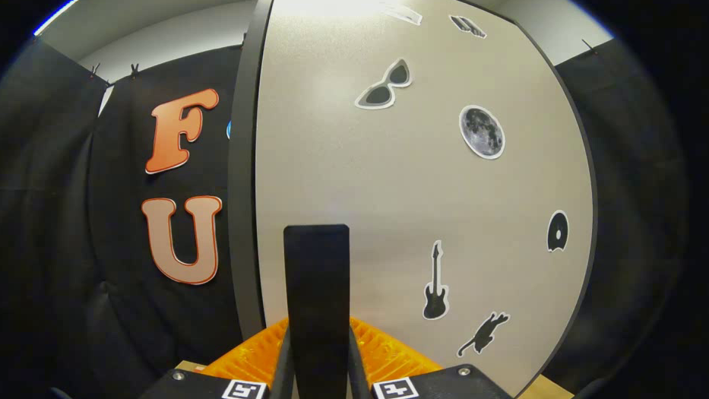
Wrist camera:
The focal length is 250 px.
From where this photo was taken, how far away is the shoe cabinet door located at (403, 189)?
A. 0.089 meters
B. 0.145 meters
B.
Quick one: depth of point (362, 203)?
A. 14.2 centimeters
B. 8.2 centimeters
A.
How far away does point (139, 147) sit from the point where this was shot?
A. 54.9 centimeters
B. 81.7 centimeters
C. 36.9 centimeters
A.
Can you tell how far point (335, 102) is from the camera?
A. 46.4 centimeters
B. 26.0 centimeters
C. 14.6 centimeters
C.
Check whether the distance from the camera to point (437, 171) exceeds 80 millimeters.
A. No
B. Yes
B.
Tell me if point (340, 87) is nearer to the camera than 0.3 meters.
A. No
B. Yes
B.
